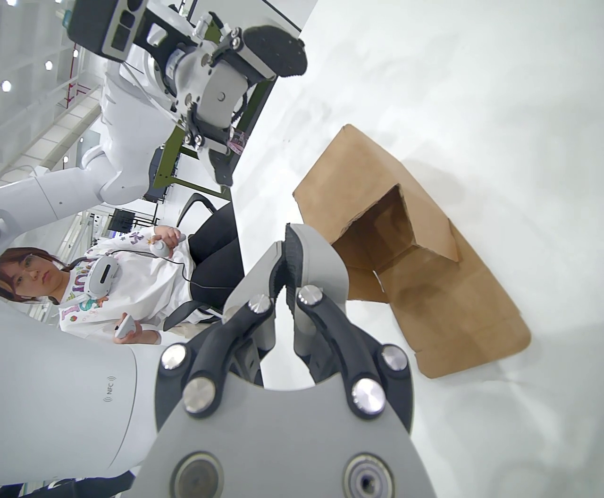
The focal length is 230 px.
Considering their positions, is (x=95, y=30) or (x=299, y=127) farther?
(x=299, y=127)

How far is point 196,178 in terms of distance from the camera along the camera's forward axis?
327.6 cm

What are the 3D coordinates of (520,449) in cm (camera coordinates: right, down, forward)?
(13.2, 13.0, 11.4)

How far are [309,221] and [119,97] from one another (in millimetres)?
323

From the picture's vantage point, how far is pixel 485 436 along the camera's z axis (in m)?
0.131

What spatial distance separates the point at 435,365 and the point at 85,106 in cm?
699.2

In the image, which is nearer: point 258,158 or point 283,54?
point 283,54

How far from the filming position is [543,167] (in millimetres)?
137

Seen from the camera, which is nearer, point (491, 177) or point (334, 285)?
point (334, 285)

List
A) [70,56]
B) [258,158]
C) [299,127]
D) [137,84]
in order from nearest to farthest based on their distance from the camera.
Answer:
[137,84]
[299,127]
[258,158]
[70,56]

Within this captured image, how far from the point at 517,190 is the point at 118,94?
0.450 metres

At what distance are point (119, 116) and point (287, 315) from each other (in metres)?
0.381

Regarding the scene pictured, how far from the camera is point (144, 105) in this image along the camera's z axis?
30.9 centimetres

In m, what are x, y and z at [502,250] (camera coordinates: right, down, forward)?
(0.138, 0.010, 0.148)

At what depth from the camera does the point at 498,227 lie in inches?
6.03

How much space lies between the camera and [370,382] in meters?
0.062

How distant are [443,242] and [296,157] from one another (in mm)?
298

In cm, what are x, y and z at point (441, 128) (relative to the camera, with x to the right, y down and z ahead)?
(12.8, -9.7, 20.0)

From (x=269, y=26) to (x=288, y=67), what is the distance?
0.035m

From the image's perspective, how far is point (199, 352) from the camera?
0.067 m

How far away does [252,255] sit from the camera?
465mm

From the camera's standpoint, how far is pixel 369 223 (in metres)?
0.243

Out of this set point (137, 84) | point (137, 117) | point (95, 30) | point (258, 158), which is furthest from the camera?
point (258, 158)
